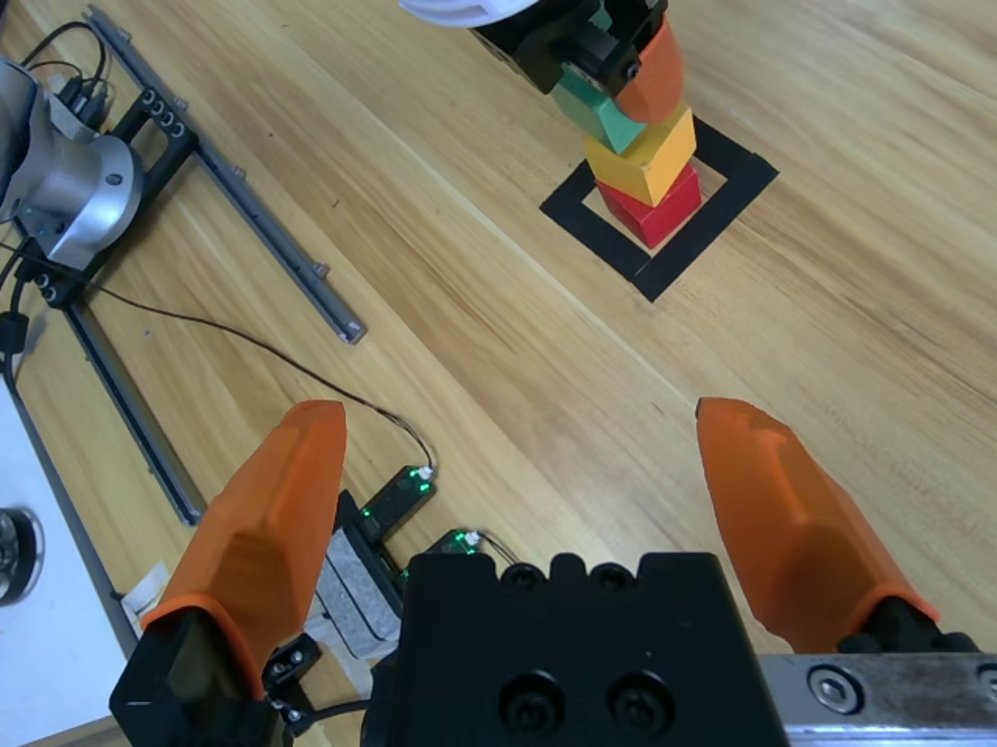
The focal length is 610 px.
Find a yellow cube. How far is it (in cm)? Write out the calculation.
Pixel: (648, 167)
Opposite edges: (598, 180), (695, 145)
Apparent size = sqrt((695 - 598)**2 + (180 - 145)**2) = 103 px
True size ~ 5.2 cm
Distance from the camera = focal length * true size / apparent size = 610 * 5.2 / 103 = 30.8 cm
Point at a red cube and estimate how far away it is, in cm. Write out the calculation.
Pixel: (651, 224)
Opposite edges: (615, 216), (701, 200)
Apparent size = sqrt((701 - 615)**2 + (216 - 200)**2) = 87 px
True size ~ 5.0 cm
Distance from the camera = focal length * true size / apparent size = 610 * 5.0 / 87 = 35.1 cm
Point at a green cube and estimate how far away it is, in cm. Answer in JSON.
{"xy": [580, 100], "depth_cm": 25.3}
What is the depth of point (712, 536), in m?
0.329
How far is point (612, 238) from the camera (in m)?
0.379
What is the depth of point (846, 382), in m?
0.316
